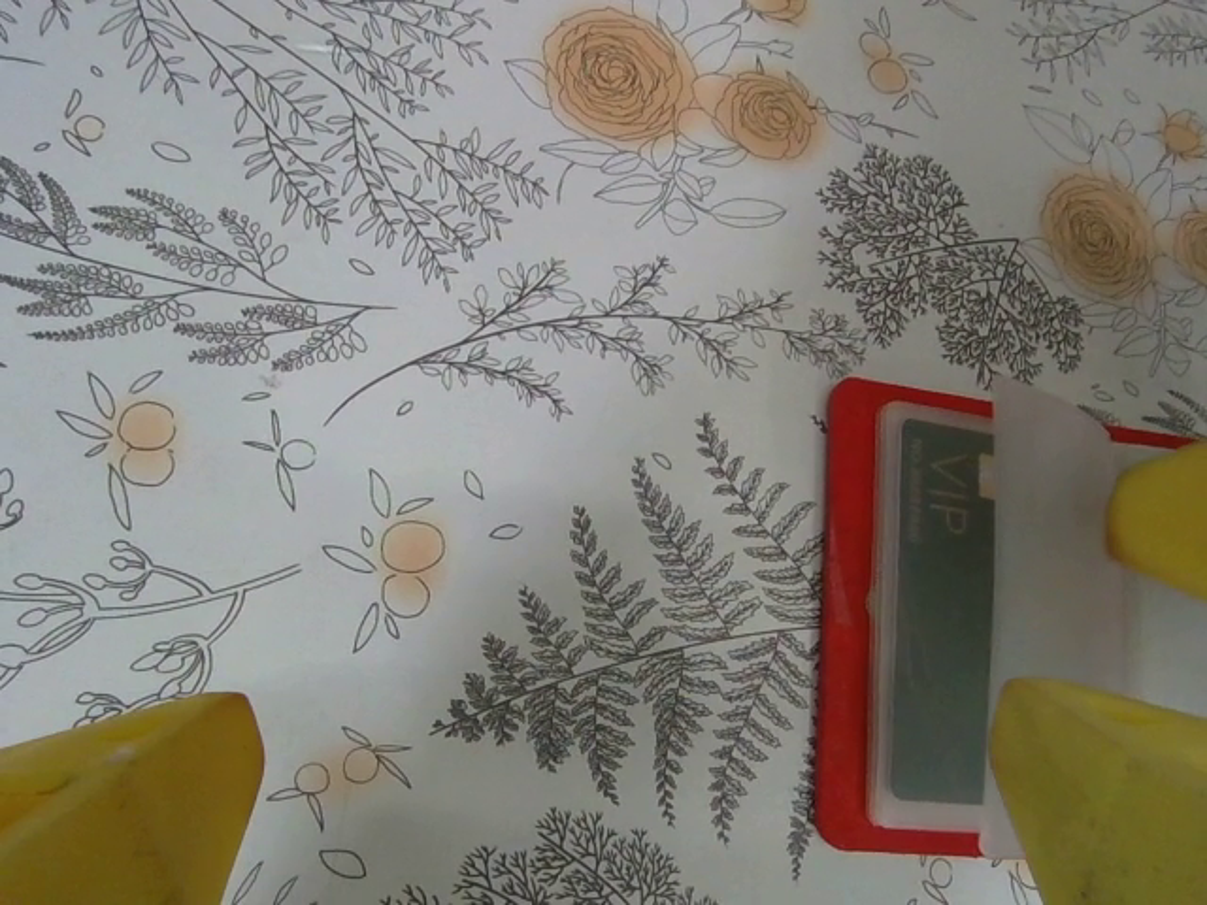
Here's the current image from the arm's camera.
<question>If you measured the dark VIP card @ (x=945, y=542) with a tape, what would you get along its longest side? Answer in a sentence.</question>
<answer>The longest visible dimension of the dark VIP card @ (x=945, y=542) is 8.5 cm.</answer>
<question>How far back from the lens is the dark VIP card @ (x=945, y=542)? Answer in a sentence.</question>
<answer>Measured from the camera, the dark VIP card @ (x=945, y=542) is 17.1 cm away.</answer>
